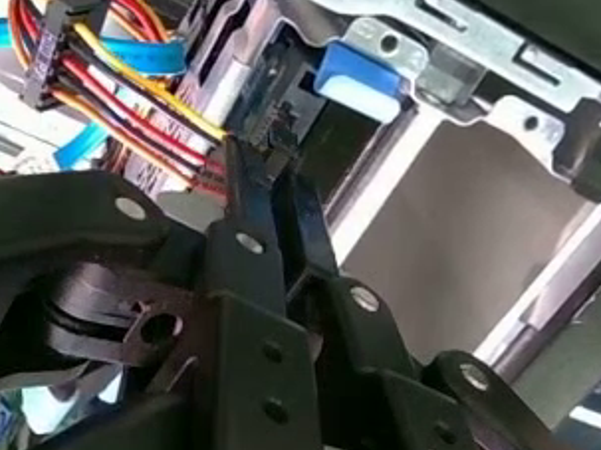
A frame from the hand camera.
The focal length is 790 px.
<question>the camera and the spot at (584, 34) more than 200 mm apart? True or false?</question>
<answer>False.</answer>
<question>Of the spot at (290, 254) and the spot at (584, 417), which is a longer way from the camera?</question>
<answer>spot at (584, 417)</answer>
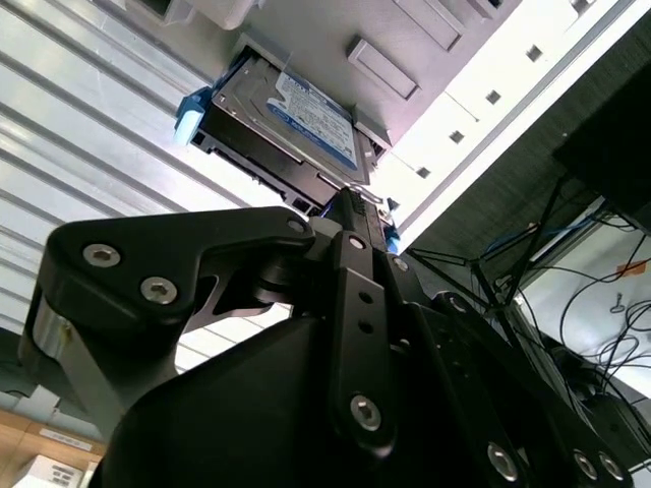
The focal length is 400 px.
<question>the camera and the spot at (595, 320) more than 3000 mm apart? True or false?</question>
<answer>False.</answer>
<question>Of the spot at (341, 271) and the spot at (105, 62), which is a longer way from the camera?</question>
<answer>spot at (105, 62)</answer>
